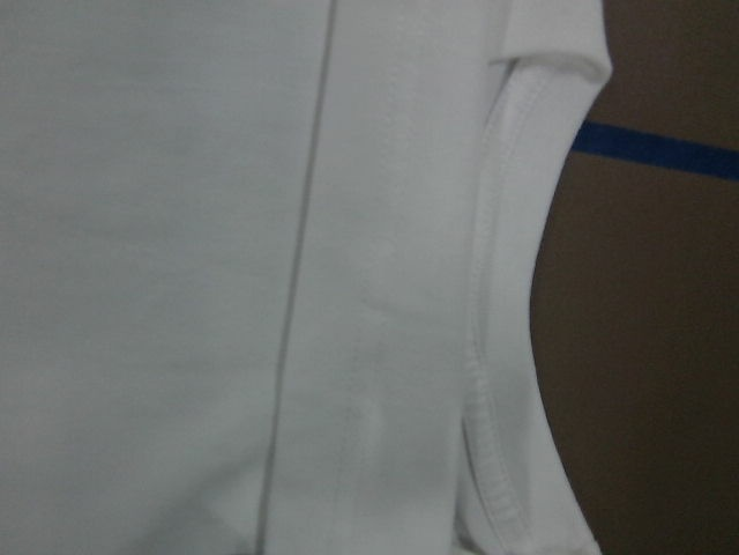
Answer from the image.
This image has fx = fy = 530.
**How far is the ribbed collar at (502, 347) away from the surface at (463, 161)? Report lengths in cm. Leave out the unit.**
5

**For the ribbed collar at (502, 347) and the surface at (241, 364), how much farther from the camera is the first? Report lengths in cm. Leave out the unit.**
2

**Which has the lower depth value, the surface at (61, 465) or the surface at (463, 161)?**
surface at (61, 465)

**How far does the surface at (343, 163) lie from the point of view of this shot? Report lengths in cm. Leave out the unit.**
14

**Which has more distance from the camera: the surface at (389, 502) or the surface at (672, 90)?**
surface at (672, 90)

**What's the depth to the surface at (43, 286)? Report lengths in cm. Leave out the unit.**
12

